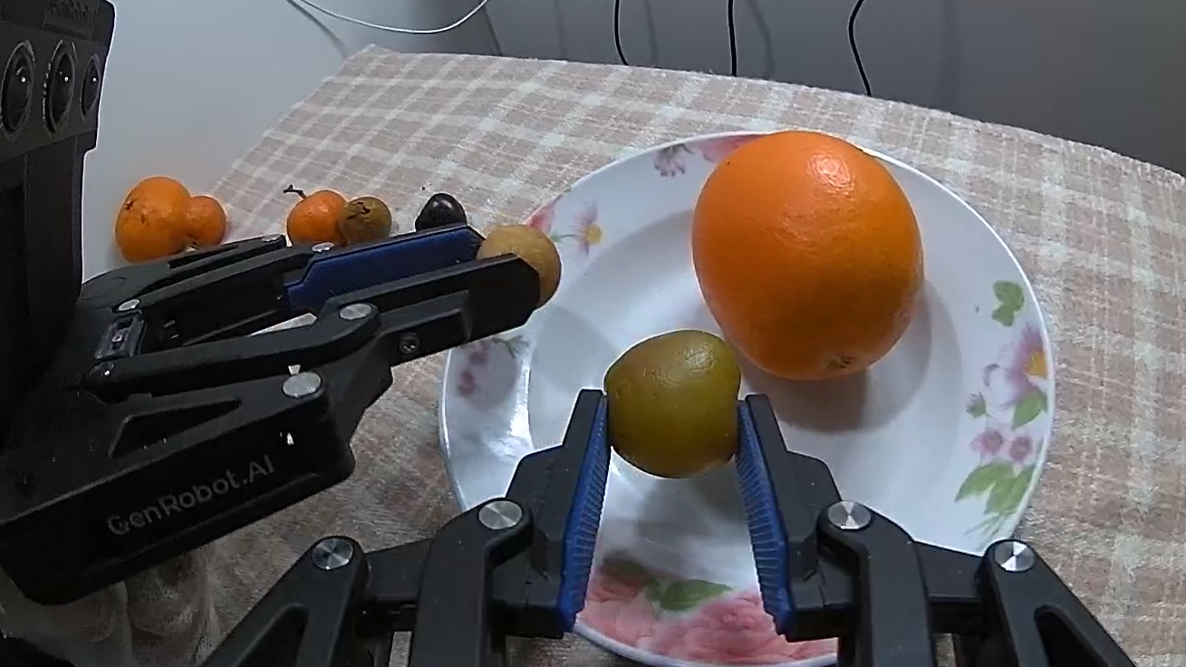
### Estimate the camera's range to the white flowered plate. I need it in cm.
12.3 cm

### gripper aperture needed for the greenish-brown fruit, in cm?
2.8 cm

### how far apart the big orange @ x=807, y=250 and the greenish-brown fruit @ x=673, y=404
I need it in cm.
4.8 cm

